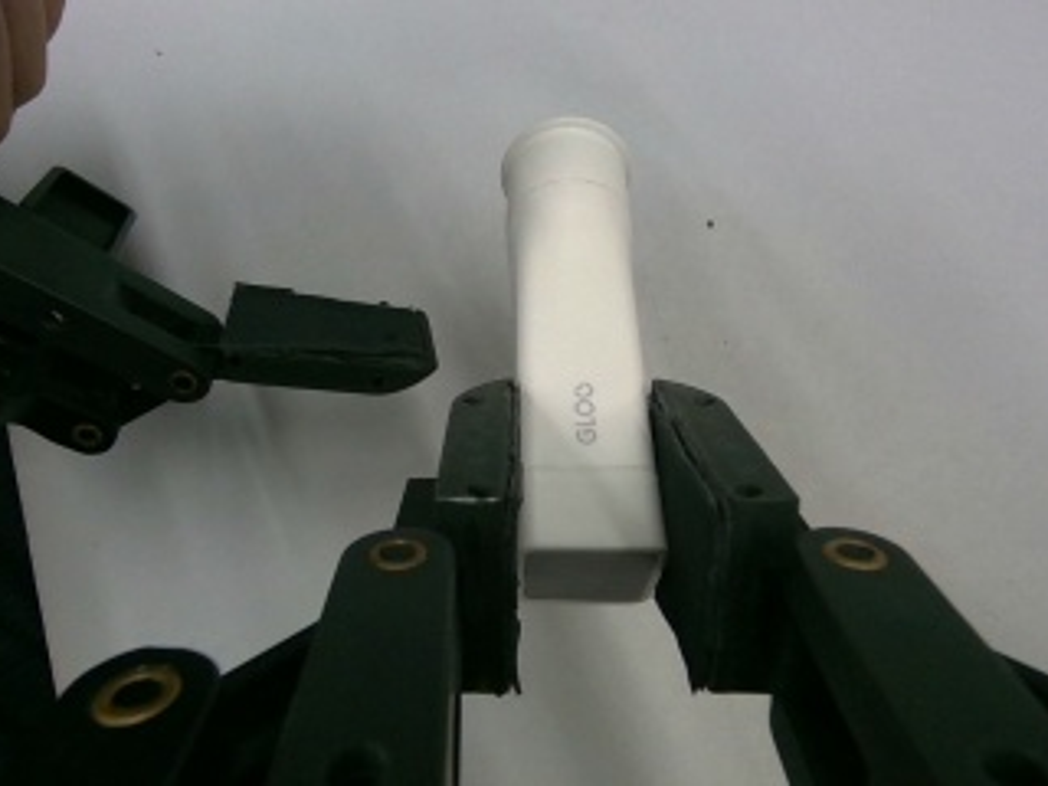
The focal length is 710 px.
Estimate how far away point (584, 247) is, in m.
0.100
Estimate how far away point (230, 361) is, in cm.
13.3
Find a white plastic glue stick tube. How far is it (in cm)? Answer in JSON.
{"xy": [591, 502], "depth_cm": 7.8}
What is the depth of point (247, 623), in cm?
16.6
